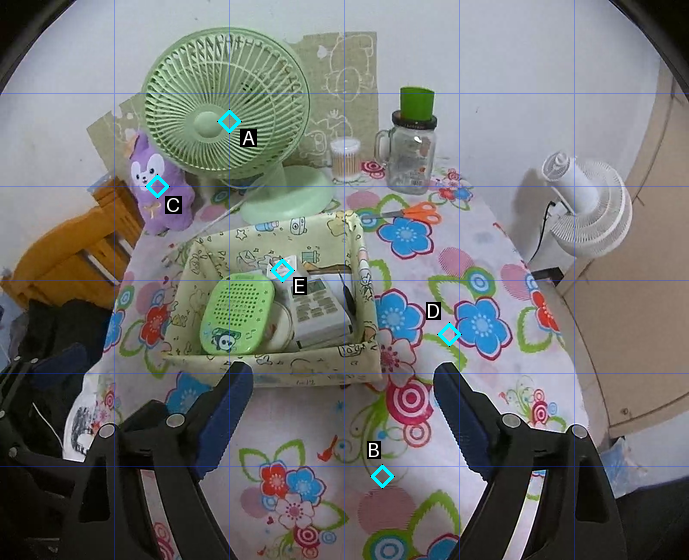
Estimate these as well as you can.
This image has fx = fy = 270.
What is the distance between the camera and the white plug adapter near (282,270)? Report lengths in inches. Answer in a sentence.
It's 11.7 in away.

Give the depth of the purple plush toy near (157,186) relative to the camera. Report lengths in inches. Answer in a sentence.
It's 14.3 in away.

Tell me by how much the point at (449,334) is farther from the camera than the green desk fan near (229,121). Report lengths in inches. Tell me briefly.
By about 3.0 in.

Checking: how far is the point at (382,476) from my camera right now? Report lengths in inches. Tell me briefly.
Estimated at 8.6 in.

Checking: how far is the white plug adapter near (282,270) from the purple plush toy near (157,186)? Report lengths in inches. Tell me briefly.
Approximately 12.6 in.

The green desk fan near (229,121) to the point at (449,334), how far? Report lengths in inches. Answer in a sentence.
I get 13.6 in.

